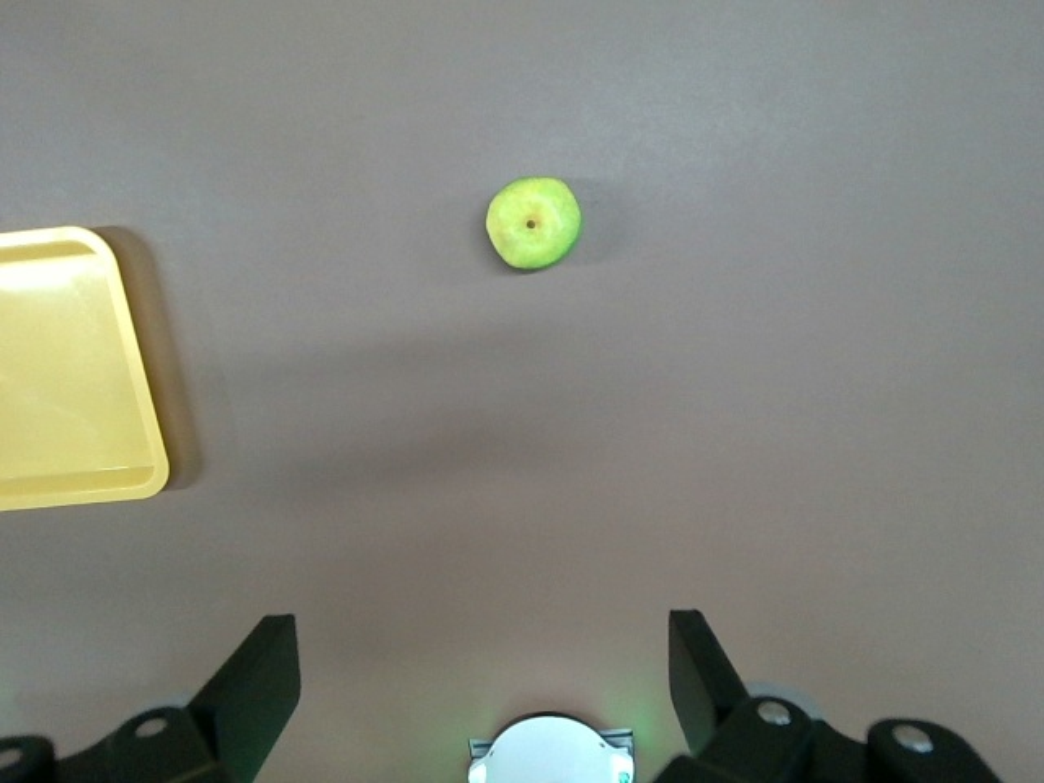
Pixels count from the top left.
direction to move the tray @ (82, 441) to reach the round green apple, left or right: right
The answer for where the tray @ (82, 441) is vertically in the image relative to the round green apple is down.
